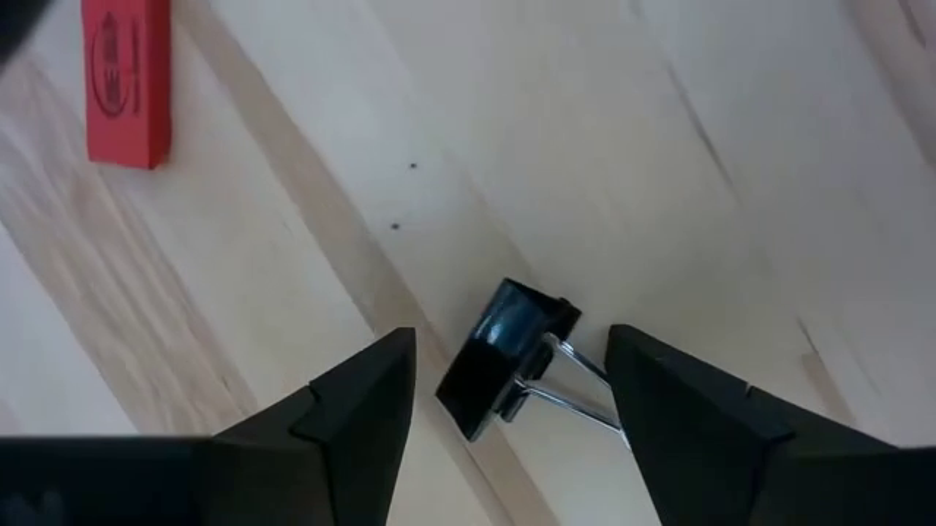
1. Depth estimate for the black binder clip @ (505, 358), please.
9 centimeters or so.
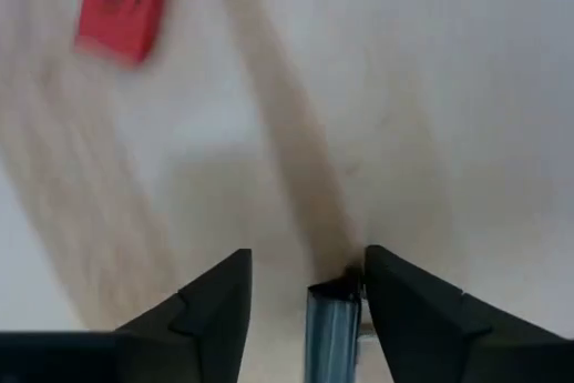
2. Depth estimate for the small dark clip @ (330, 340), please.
10 centimeters or so.
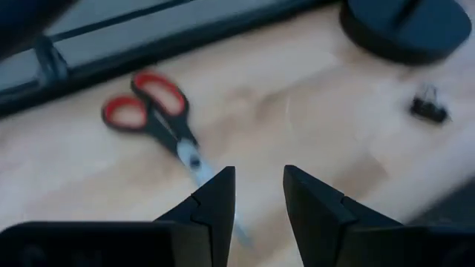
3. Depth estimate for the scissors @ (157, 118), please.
23 centimeters or so.
